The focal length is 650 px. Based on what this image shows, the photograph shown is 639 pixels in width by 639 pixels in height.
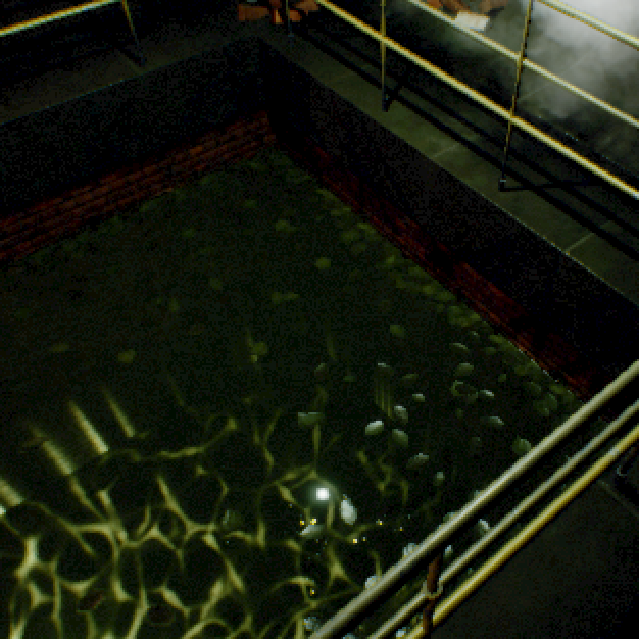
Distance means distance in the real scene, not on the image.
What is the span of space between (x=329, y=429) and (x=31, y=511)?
11.6 feet

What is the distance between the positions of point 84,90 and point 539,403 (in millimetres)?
4281

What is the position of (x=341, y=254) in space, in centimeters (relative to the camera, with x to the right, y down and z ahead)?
(28, -67, 691)

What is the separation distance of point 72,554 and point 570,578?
6748mm

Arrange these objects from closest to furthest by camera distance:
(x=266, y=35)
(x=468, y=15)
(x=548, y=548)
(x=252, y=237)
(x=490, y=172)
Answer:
(x=548, y=548) → (x=490, y=172) → (x=468, y=15) → (x=266, y=35) → (x=252, y=237)

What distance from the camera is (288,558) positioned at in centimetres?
797

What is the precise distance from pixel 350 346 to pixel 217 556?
9.84 ft

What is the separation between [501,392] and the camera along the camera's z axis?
5550mm

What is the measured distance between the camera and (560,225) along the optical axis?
4088mm

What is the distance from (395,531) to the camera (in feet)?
25.3

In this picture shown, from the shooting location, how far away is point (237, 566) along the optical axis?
7.98 m

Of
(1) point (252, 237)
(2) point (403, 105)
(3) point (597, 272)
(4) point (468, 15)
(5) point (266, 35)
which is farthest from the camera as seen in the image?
(1) point (252, 237)

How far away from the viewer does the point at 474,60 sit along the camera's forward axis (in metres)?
5.24

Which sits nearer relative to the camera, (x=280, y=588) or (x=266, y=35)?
(x=266, y=35)

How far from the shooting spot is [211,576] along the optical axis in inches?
312

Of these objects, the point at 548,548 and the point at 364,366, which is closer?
the point at 548,548

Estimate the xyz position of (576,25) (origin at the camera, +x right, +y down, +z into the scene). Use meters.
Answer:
(2.12, -2.39, 5.16)

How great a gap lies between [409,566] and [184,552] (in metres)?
7.17

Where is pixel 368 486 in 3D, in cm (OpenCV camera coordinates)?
(66, 211, 807)

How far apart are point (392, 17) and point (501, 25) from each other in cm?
96

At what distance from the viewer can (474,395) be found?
186 inches

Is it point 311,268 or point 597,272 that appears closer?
point 597,272

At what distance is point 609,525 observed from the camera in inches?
110
